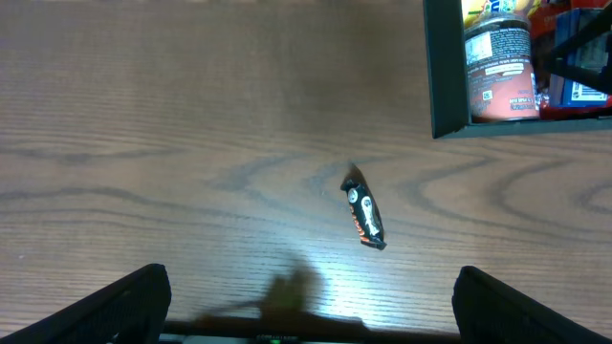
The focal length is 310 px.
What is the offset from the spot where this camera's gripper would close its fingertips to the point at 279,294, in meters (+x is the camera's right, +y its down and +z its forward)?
(-0.032, 0.108, 0.262)

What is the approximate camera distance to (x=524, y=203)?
350 mm

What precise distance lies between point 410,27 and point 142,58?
32.2 cm

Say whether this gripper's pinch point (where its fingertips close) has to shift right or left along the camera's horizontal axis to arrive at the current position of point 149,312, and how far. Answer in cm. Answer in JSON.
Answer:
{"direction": "left", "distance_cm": 4.3}

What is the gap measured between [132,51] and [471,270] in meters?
0.423

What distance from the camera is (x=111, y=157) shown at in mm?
370

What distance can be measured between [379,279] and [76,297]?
0.359 m

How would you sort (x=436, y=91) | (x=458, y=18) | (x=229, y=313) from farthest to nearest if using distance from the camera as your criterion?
(x=229, y=313) → (x=436, y=91) → (x=458, y=18)

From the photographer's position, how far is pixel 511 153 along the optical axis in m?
0.352

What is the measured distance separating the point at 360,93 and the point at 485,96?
13.0cm

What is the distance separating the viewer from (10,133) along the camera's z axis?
376mm

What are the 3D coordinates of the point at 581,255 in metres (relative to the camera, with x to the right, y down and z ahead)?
(0.308, 0.094, 0.345)

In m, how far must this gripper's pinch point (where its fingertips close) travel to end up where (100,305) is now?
0.053

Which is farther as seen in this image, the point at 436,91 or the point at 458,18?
the point at 436,91

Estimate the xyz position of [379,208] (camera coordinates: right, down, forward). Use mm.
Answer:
(81, 42, 356)

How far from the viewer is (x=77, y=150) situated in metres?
0.372

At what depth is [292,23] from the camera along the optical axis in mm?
366

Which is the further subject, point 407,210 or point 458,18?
point 407,210

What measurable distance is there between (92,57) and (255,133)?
22.3 cm

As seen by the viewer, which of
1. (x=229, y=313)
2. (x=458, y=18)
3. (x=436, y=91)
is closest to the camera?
(x=458, y=18)

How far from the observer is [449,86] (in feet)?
0.988

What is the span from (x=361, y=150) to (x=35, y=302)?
0.429 m

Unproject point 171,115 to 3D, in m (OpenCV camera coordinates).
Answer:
(-0.162, -0.068, 0.368)

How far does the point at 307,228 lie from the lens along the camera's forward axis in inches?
14.11

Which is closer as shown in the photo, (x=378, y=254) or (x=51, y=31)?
(x=378, y=254)

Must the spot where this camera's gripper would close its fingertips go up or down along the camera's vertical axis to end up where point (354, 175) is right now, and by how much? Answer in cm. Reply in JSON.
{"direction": "up", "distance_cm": 3.0}

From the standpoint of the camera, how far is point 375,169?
1.172 ft
